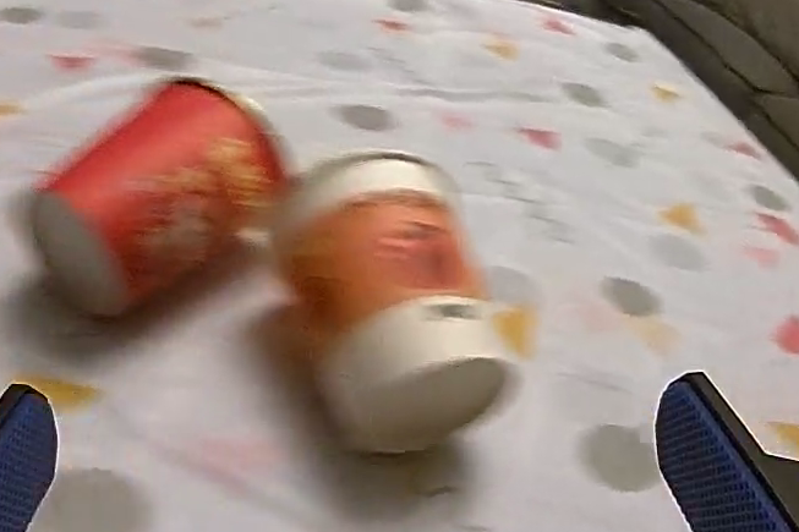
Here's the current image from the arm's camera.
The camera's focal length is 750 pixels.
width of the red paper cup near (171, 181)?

5.8 centimeters

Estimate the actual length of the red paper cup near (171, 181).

9.5 centimeters

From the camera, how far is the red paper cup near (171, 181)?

24.4 centimeters

